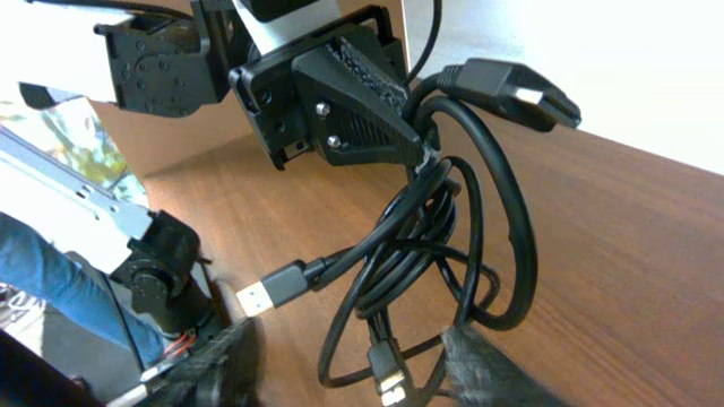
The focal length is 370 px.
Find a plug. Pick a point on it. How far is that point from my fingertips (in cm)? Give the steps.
Where the fingertips would meet: pixel (358, 338), depth ~ 9.5 cm
Plug: pixel (549, 107), depth ~ 12.5 cm
Ahead = object depth - fingertip depth = 12.5 - 9.5 = 3.0 cm
Right of the fingertips ~ 6.5 cm
Down from the fingertips ~ -6.7 cm
Straight-line distance = sqrt(ahead**2 + right**2 + down**2) = sqrt(3.0**2 + 6.5**2 + (-6.7)**2) = 9.8 cm
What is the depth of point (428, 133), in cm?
16.7
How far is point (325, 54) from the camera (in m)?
0.187
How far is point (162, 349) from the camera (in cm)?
44.1
